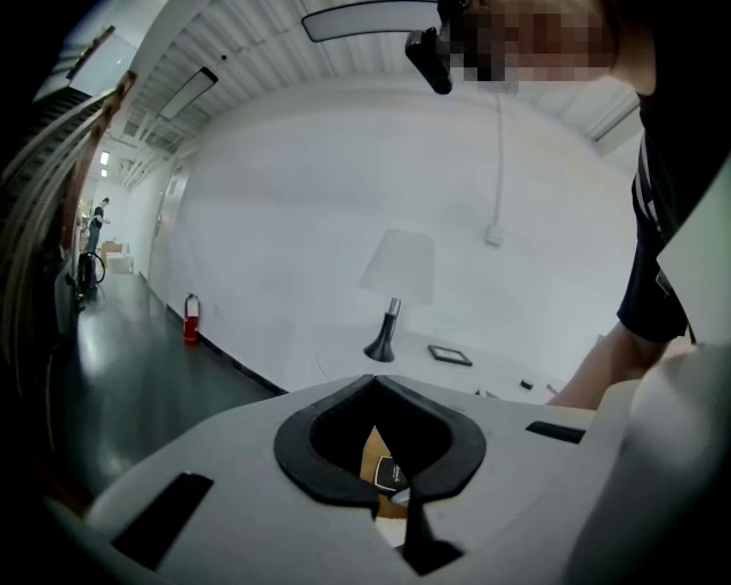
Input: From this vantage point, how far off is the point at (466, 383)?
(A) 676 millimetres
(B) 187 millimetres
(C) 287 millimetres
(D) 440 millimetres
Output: (D)
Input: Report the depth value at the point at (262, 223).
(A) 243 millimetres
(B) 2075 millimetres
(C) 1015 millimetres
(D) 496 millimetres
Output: (C)
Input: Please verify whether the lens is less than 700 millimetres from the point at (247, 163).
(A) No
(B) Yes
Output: (A)
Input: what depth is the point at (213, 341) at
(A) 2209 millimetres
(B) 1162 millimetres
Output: (B)
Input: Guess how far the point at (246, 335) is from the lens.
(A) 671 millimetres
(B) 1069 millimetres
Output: (B)
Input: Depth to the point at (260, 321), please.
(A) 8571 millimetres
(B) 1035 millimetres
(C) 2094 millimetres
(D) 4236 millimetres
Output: (B)
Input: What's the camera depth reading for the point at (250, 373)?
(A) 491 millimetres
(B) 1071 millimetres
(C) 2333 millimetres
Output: (B)
